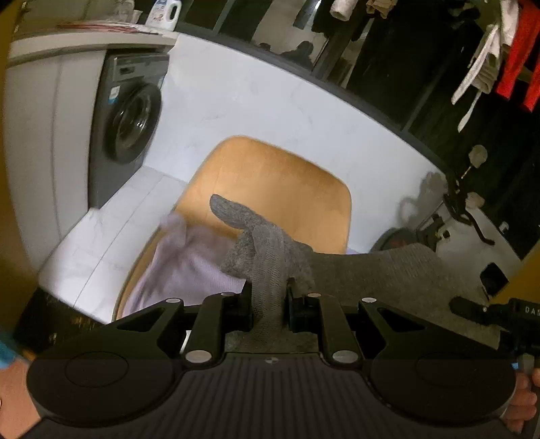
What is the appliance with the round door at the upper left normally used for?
It is normally used for doing laundry.
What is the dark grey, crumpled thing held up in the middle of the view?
It is a piece of dark grey cloth.
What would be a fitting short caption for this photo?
Gripper handling laundry indoors
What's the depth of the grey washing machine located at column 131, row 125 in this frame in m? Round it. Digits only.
1.12
